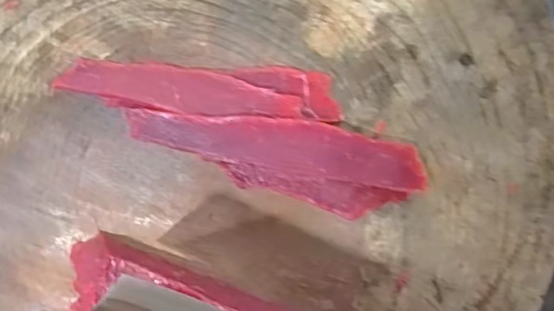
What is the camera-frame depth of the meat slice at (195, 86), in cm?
24.3
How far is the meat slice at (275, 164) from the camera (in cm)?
24.5
